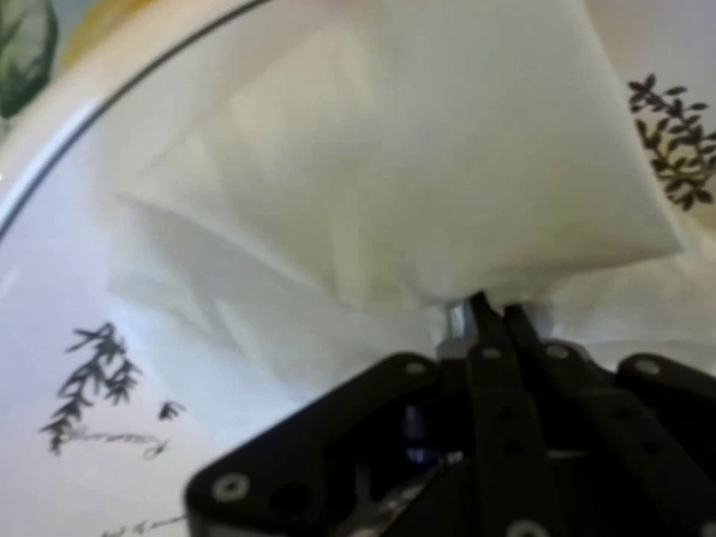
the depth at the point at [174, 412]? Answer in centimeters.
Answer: ~18.5 cm
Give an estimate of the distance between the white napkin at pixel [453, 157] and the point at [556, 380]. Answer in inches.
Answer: ~2.4 in
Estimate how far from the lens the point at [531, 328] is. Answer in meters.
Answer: ~0.141 m
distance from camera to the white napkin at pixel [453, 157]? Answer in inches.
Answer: ~5.5 in
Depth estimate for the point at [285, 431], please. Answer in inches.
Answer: ~3.9 in
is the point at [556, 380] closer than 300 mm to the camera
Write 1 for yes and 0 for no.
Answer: 1
